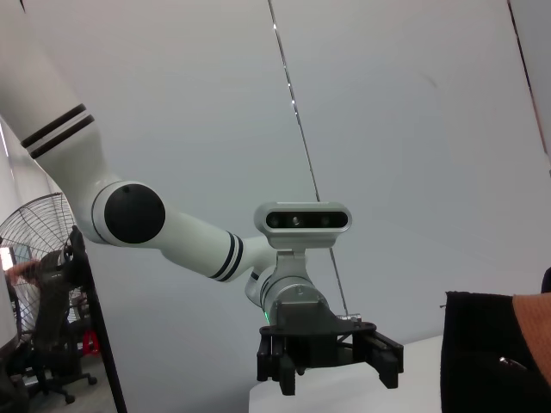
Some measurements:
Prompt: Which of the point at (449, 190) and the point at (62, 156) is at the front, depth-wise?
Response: The point at (62, 156)

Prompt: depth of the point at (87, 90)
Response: Roughly 0.851 metres

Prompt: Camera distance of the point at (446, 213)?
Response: Roughly 0.913 metres

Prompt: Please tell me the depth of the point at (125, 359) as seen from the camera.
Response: Roughly 0.875 metres

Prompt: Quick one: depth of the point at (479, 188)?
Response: Roughly 0.916 metres

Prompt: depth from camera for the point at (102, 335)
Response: Roughly 0.871 metres

